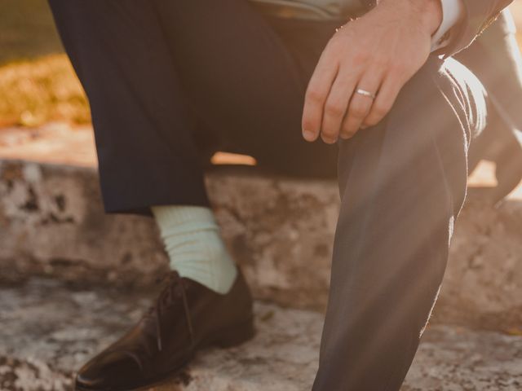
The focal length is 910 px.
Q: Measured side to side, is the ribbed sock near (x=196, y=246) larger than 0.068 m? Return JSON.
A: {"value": true}
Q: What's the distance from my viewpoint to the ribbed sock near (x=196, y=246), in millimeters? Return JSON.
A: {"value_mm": 1276}
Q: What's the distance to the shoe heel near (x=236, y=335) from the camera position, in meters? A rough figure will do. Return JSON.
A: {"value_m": 1.31}
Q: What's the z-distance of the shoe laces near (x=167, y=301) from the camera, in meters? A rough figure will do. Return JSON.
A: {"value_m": 1.23}
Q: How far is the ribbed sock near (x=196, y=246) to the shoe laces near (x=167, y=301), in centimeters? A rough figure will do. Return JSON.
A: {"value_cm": 9}
